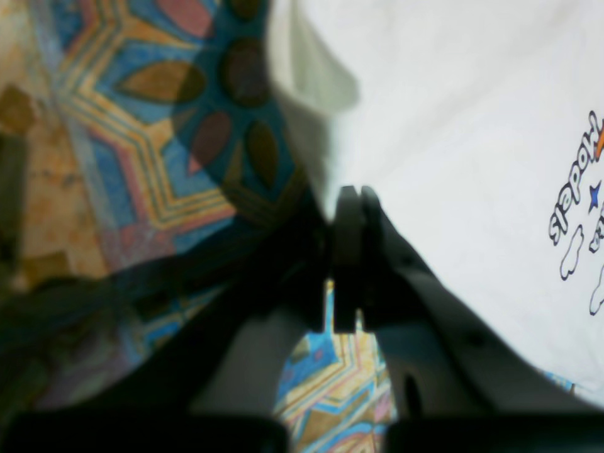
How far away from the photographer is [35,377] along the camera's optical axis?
0.084m

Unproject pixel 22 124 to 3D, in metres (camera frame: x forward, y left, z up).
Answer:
(0.075, 0.055, 0.020)

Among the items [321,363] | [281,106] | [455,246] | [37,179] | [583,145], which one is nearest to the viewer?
[37,179]

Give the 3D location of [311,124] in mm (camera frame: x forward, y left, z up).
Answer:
(103, -3, 31)

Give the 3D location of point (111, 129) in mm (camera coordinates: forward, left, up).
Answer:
(82, 42, 22)

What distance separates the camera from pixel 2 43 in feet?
0.233

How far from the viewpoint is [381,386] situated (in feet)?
0.496

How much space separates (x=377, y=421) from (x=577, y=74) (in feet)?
0.754

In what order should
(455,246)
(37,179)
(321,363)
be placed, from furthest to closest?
(455,246)
(321,363)
(37,179)

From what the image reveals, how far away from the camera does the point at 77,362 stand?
0.288ft

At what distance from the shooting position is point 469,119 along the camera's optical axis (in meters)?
0.143

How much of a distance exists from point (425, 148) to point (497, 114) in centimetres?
5.5

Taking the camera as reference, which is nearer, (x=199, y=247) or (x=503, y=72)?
(x=199, y=247)

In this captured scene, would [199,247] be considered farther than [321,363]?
No

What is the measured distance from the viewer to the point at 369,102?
0.111 metres

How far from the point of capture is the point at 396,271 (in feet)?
0.259

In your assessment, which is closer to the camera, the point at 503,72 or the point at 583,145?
the point at 503,72

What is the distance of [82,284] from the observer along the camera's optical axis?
0.279 ft

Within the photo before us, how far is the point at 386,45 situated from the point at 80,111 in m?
0.088

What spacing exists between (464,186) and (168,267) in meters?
0.126

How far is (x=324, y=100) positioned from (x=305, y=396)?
105 mm

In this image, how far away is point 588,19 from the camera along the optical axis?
7.25 inches

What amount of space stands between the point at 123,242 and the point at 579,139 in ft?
0.858
